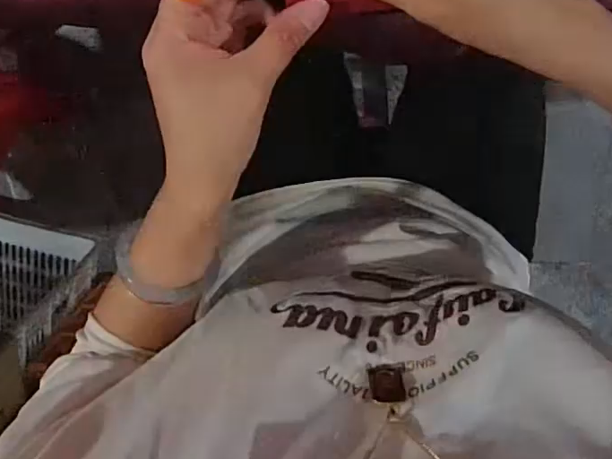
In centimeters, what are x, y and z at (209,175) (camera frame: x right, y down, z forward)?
(-4.9, -2.7, 27.4)

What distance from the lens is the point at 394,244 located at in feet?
1.379

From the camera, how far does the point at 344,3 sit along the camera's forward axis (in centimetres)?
25.7

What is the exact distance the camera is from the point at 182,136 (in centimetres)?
26.4

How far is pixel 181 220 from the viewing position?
11.51 inches

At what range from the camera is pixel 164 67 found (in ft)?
0.809

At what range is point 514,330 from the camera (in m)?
0.277

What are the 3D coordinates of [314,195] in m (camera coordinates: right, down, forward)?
(0.008, -0.032, 0.515)

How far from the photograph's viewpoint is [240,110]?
25.9cm

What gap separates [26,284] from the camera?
45.90 inches

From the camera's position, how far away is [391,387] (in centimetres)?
27.4
